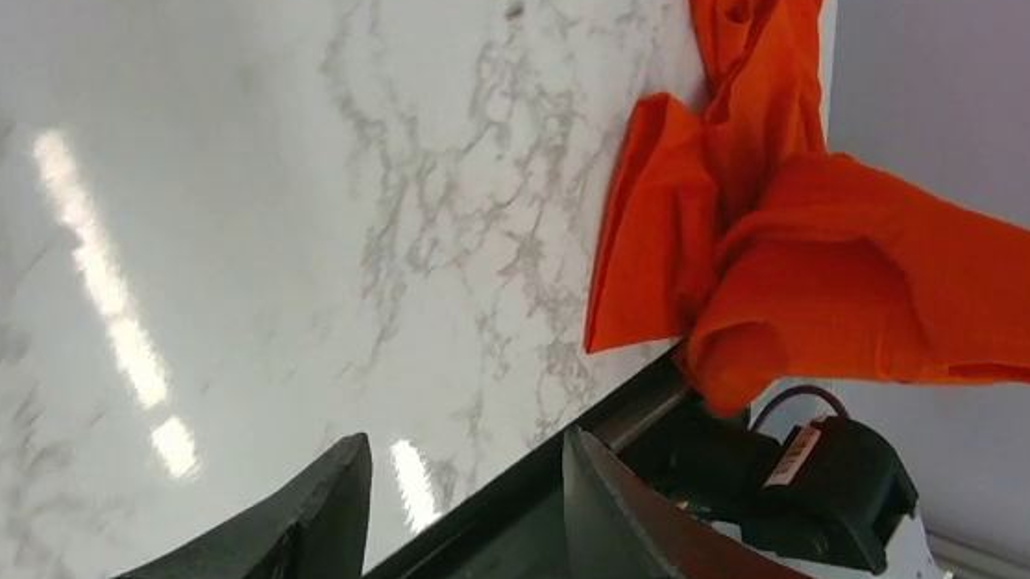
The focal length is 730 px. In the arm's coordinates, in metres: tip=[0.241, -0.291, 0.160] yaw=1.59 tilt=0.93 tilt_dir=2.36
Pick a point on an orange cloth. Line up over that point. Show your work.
Orange cloth: at (759, 246)
Going straight down, the gripper lands at: (171, 332)
Offset right in the image ≈ 0.317 m
Offset up in the image ≈ 0.006 m
Image right, in the arm's axes = (cos(yaw), sin(yaw)) = (cos(1.59), sin(1.59)) = (-0.019, 1.000)
Image up, in the arm's axes = (-sin(yaw), cos(yaw)) = (-1.000, -0.019)
Move = offset right * image right + offset up * image up = 0.317 * (-0.019, 1.000) + 0.006 * (-1.000, -0.019) = (-0.012, 0.317) m
New position = tip + move = (0.241, -0.291) + (-0.012, 0.317) = (0.229, 0.026) m
Length of the move = sqrt((-0.012)^2 + 0.317^2) = 0.317 m
Lined up to begin with (within 0.02 m)? 0.317 >= 0.02, so no
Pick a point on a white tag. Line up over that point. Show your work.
White tag: at (790, 461)
Going straight down, the gripper lands at: (171, 332)
Offset right in the image ≈ 0.327 m
Offset up in the image ≈ -0.122 m
Image right, in the arm's axes = (cos(yaw), sin(yaw)) = (cos(1.59), sin(1.59)) = (-0.019, 1.000)
Image up, in the arm's axes = (-sin(yaw), cos(yaw)) = (-1.000, -0.019)
Move = offset right * image right + offset up * image up = 0.327 * (-0.019, 1.000) + (-0.122) * (-1.000, -0.019) = (0.116, 0.329) m
New position = tip + move = (0.241, -0.291) + (0.116, 0.329) = (0.357, 0.038) m
Length of the move = sqrt(0.116^2 + 0.329^2) = 0.349 m
Lined up to begin with (within 0.02 m)? 0.349 >= 0.02, so no
